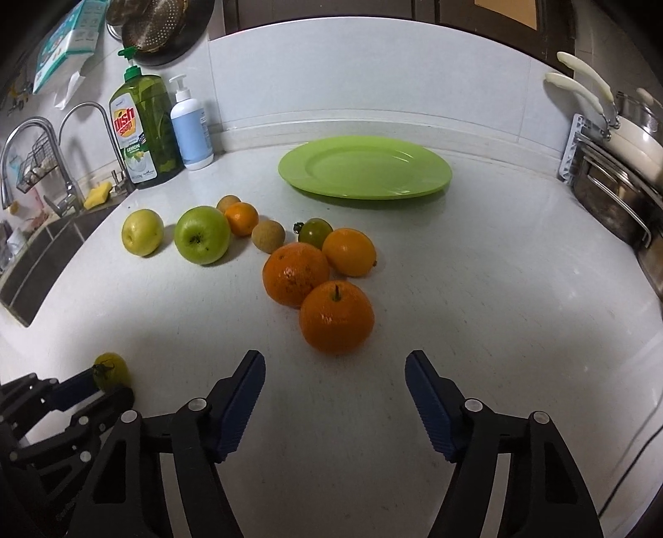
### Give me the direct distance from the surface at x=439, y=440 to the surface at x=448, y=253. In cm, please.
It comes to 17.0 centimetres.

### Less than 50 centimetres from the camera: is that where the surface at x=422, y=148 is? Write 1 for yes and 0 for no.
1

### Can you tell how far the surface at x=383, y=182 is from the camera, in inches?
Close to 11.1 inches.

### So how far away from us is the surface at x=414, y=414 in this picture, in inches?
Roughly 4.8 inches.

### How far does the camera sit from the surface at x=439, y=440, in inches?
I'd say 2.7 inches.

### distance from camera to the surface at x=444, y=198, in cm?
Roughly 27.0 centimetres.

